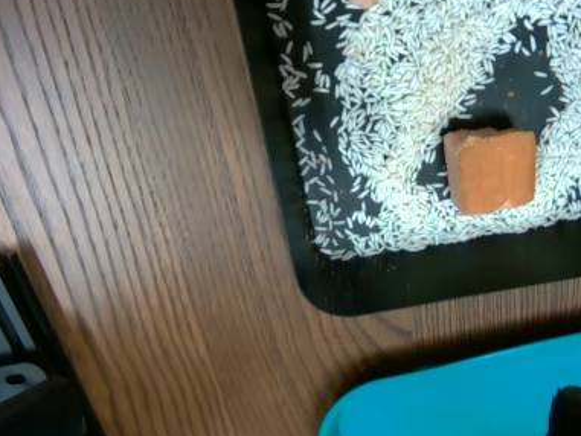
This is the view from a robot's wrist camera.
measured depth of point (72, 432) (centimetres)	9.5
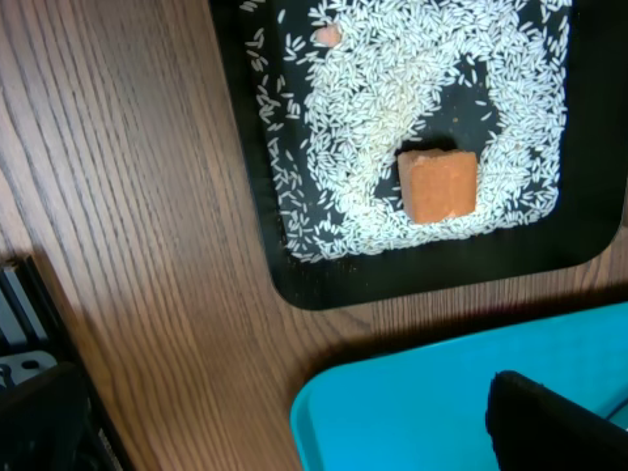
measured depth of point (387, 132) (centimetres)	23.7
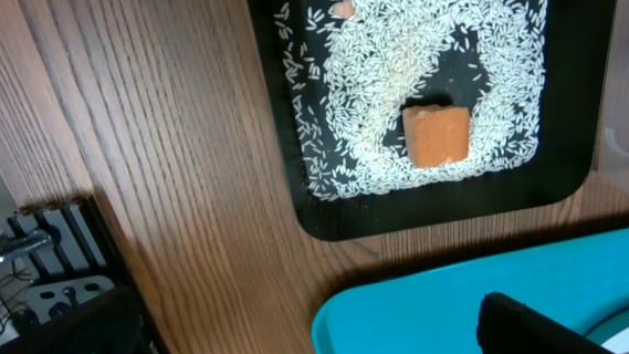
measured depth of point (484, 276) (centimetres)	30.4
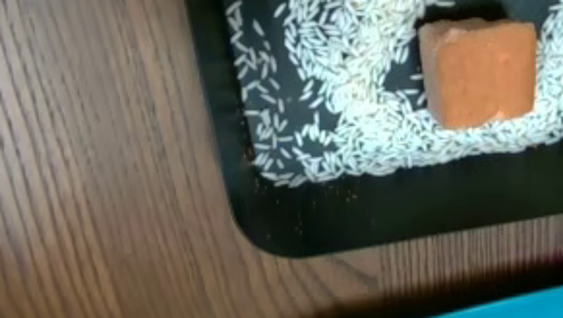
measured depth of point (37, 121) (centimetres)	24.8
